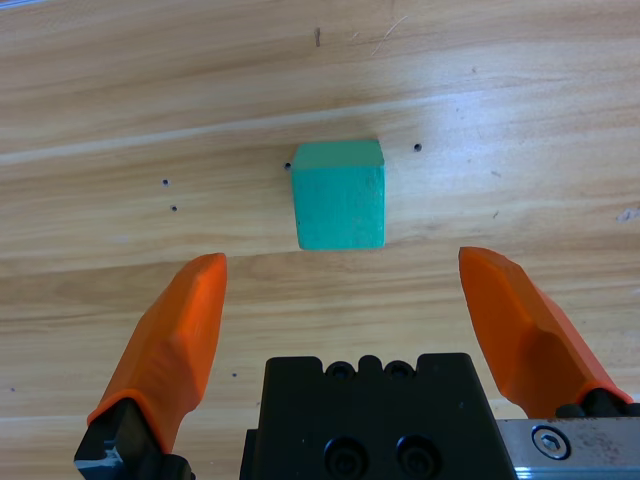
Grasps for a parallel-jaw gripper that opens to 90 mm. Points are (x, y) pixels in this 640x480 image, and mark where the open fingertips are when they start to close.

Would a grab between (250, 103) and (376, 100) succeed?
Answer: No

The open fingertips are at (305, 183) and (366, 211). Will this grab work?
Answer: No

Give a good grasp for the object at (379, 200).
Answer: [[279, 188], [403, 182]]

